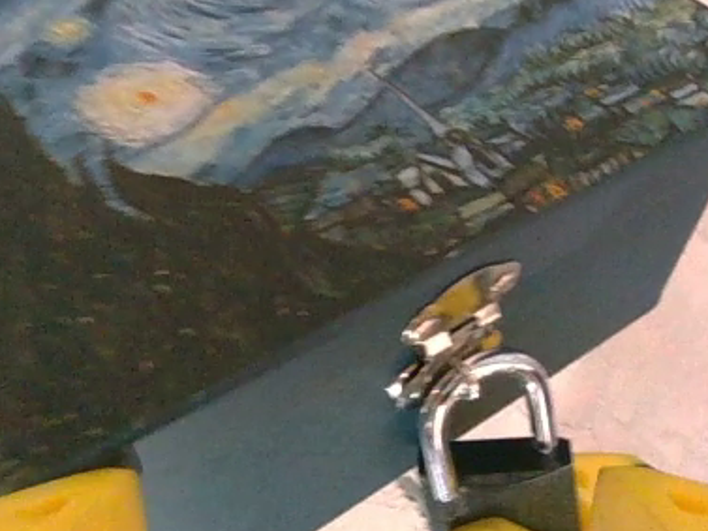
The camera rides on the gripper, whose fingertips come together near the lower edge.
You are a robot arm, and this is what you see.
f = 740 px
(1) If the end effector travels 30 millimetres straight along where it's pointed, does it stop short of the padlock at (507, 475)? Yes or no?
Solution: Yes.
(2) What two moves in the plane perpendicular to the gripper's axis would put the TCP in line with the dark blue painted box at (205, 151) (mm)?
Solution: left: 27; up: 28
(3) Tell me the sideways distance I'd have to cover to line up with the padlock at (507, 475). Report lengths in mm.
Solution: right: 28
(4) The dark blue painted box at (205, 151): still ahead of the fingertips after they advance 100 millimetres in the direction they face? Yes or no?
Solution: No.
